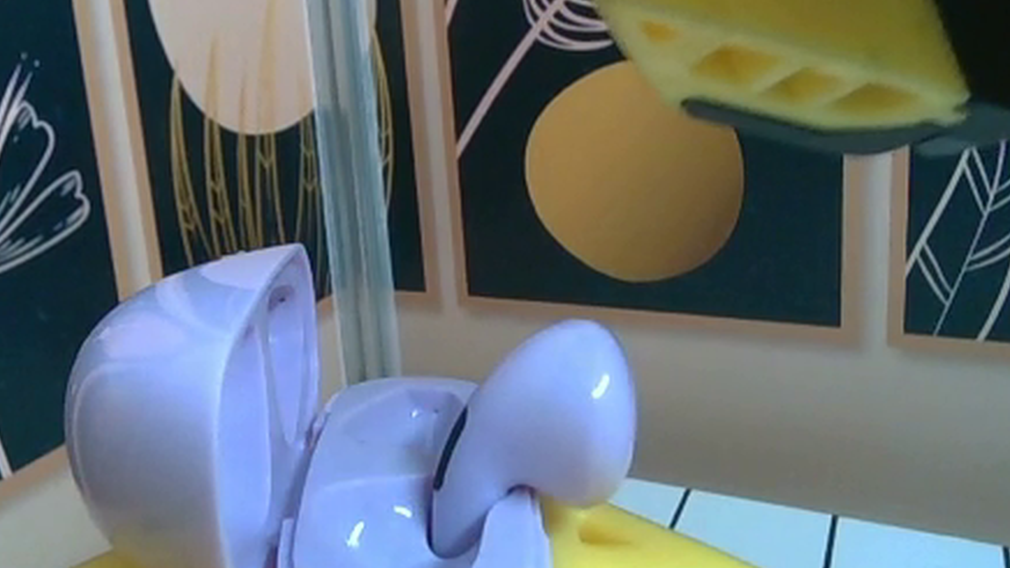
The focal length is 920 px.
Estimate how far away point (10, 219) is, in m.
0.551
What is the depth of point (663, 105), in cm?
70.6
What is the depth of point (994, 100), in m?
0.129
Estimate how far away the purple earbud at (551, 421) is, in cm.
7.5
